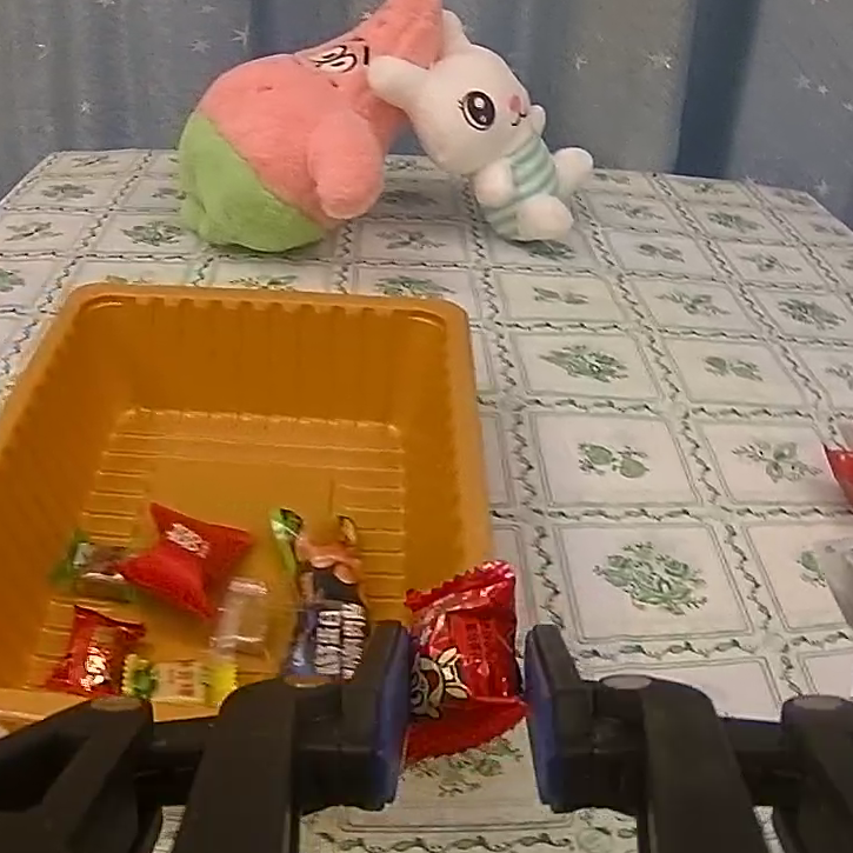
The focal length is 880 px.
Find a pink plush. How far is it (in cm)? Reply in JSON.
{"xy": [308, 122], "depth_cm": 55.9}
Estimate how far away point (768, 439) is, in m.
0.50
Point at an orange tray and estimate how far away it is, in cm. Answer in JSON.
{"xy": [211, 404], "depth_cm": 46.1}
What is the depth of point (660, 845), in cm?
6.7
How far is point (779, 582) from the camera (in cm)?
40.4
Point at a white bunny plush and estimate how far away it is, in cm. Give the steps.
Location: (479, 127)
Opposite edges: (431, 67), (571, 224)
Span in pixels = sqrt((571 - 431)**2 + (224 - 67)**2) = 210 px
True span ~ 15.7 cm
Distance = focal length * true span / span in pixels = 880 * 15.7 / 210 = 65.8 cm
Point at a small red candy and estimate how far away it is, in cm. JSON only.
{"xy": [191, 558], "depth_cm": 34.3}
